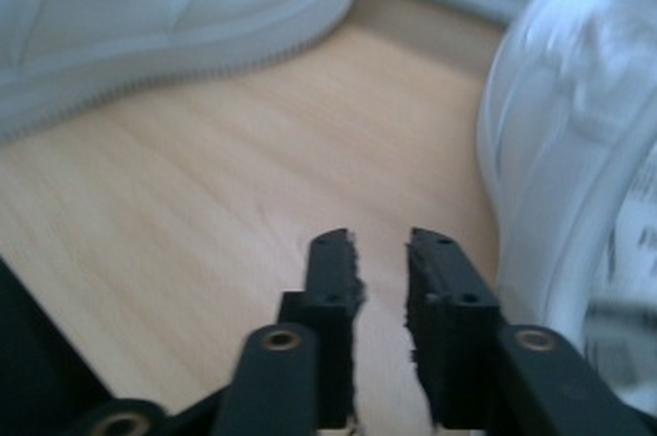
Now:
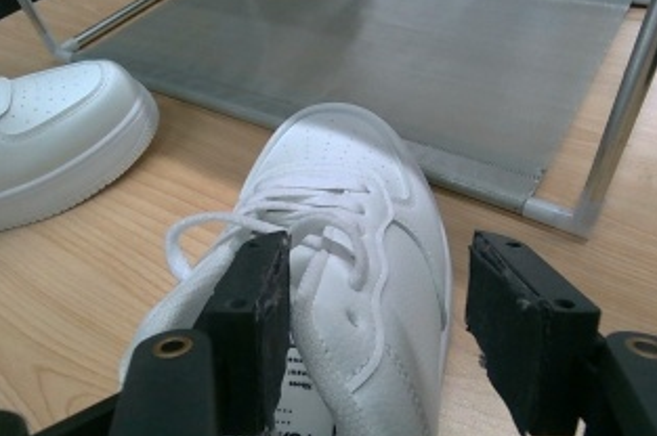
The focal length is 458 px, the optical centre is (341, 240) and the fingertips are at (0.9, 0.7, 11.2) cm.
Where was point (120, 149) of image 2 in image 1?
[326, 7]
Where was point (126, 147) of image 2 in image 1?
[331, 6]
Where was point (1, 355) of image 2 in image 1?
[218, 188]
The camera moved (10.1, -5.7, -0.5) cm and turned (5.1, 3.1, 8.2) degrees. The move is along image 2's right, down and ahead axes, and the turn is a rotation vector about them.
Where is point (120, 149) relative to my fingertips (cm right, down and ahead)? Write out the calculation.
In image 1: (326, 7)
Lens distortion: small
Corrected for the turn = (326, 7) rotated by (-5.1, -3.1, -8.2) degrees = (273, 61)
Shift in x = 273 − 120 = 153 px
Pixels from centre = 273 − 341 = -68 px
Depth = (focal length × move right − pixels from centre × move ahead) / shift = (458 × 10.1 − (-68) × (-0.5)) / 153 = (4625.8 − 34) / 153 = 4591.8 / 153 = 30.0 cm
Right of the camera = (x − centre x) × depth / focal length = (120 − 341) × 30.0 / 458 = -14.5 cm
Down from the camera = (y − centre y) × depth / focal length = (149 − 240) × 30.0 / 458 = -6.0 cm
From the fingertips = (right, down, depth) − fingertips = (-14.5, -6.0, 30.0) − (0.9, 0.7, 11.2) = (-15.4, -6.7, 18.8) cm
Would the fingertips close on that exact spot? no
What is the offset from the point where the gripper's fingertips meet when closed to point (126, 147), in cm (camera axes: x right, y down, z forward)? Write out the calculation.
In image 1: (331, 6)
Lens distortion: small
Corrected for the turn = (331, 6) rotated by (-5.1, -3.1, -8.2) degrees = (278, 60)
Shift in x = 278 − 126 = 152 px
Pixels from centre = 278 − 341 = -63 px
Depth = (focal length × move right − pixels from centre × move ahead) / shift = (458 × 10.1 − (-63) × (-0.5)) / 152 = (4625.8 − 31.5) / 152 = 4594.3 / 152 = 30.2 cm
Right of the camera = (x − centre x) × depth / focal length = (126 − 341) × 30.2 / 458 = -14.2 cm
Down from the camera = (y − centre y) × depth / focal length = (147 − 240) × 30.2 / 458 = -6.1 cm
From the fingertips = (right, down, depth) − fingertips = (-14.2, -6.1, 30.2) − (0.9, 0.7, 11.2) = (-15.1, -6.8, 19.0) cm
Would the fingertips close on that exact spot? no
